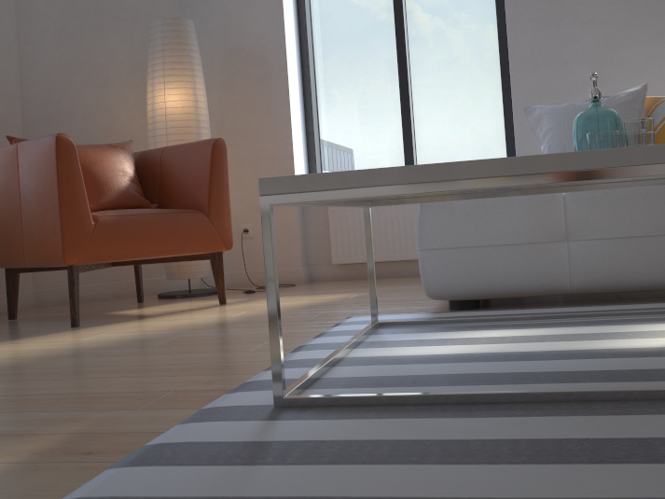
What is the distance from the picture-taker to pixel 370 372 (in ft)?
6.09

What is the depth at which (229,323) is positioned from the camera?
10.3 ft

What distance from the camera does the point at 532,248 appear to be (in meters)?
2.87

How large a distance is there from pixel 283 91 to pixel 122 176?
1.41m

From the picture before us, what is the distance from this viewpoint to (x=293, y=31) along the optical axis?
511 cm

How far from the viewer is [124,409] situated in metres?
1.71

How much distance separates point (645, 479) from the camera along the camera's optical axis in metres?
1.02

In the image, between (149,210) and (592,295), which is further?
(149,210)

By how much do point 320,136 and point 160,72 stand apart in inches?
49.2

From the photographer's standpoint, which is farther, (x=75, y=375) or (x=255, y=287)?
(x=255, y=287)

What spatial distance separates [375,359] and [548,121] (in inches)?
77.7

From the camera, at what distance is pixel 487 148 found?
515cm

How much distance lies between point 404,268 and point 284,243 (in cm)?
74

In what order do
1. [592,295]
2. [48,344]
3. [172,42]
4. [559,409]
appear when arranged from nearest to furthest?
[559,409] → [48,344] → [592,295] → [172,42]

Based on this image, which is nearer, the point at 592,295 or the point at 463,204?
the point at 463,204

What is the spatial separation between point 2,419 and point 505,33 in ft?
13.3

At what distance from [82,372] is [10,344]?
0.88m

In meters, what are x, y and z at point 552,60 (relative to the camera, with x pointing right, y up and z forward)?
(1.23, 1.06, 4.59)

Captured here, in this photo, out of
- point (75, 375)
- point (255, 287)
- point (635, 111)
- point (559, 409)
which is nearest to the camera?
point (559, 409)

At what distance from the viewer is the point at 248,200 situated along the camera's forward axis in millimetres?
5020

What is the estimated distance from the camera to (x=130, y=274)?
16.0ft

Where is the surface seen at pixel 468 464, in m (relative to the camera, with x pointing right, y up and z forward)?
(0.18, -0.29, 1.13)

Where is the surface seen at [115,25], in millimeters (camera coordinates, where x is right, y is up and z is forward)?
(-1285, 1323, 4832)
